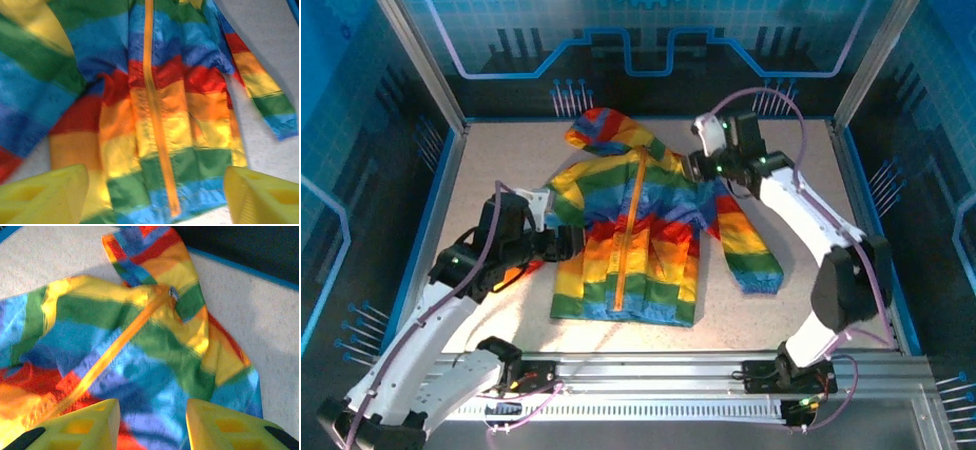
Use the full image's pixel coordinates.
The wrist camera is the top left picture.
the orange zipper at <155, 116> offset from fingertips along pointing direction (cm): 20.8
